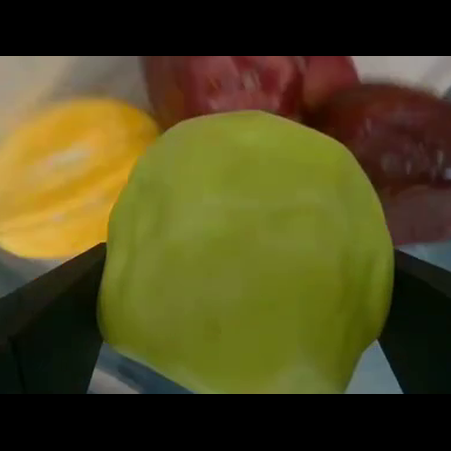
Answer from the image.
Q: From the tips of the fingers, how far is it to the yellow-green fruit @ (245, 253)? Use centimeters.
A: ~3.5 centimeters
